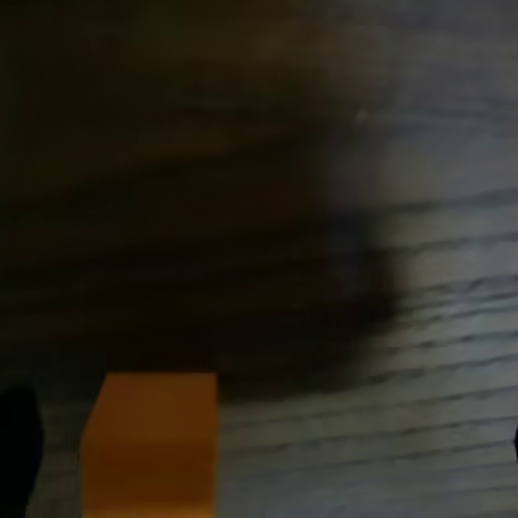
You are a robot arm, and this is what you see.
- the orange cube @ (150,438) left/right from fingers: 0.023 meters left
